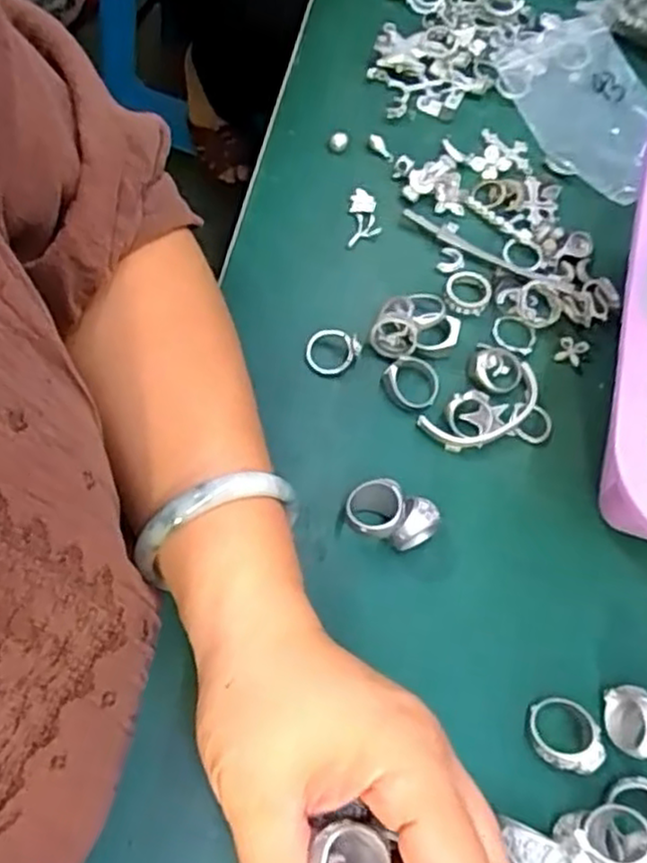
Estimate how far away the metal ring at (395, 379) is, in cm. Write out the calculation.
Opposite edges: (382, 384), (439, 384)
Real size ≈ 2.7 cm
Size in the image = 439 − 382 = 57 px
Focal length ≈ 710 px
Distance = focal length × real size / size in the image = 710 × 2.7 / 57 = 33.6 cm
